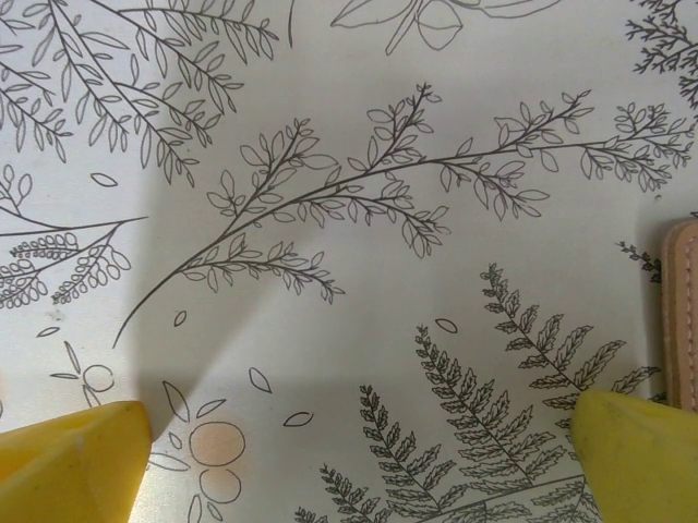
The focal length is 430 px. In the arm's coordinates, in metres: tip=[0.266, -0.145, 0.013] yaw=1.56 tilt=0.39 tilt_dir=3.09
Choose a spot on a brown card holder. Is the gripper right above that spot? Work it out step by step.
Brown card holder: at (680, 253)
Where the gripper would land: (360, 415)
Gap right in the image ≈ 0.064 m
Gap up in the image ≈ 0.035 m
Image right, in the arm's axes = (cos(yaw), sin(yaw)) = (cos(1.56), sin(1.56)) = (0.011, 1.000)
Image up, in the arm's axes = (-sin(yaw), cos(yaw)) = (-1.000, 0.011)
Move = gap right × image right + gap up × image up = 0.064 × (0.011, 1.000) + 0.035 × (-1.000, 0.011) = (-0.034, 0.064) m
New position = tip + move = (0.266, -0.145) + (-0.034, 0.064) = (0.232, -0.081) m
Length of the move = √((-0.034)² + 0.064²) = 0.072 m
Lined up (within 0.02 m)? 0.072 ≥ 0.02, so no
